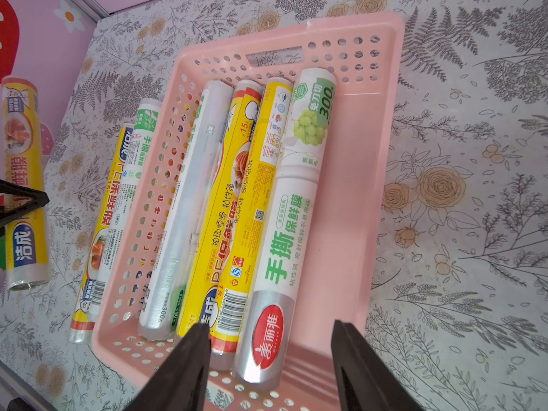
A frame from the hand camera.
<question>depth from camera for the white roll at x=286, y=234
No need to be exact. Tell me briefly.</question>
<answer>Its depth is about 0.23 meters.</answer>
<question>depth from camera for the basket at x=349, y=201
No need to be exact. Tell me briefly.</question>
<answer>Its depth is about 0.26 meters.</answer>
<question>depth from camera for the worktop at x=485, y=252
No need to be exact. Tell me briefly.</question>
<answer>Its depth is about 0.21 meters.</answer>
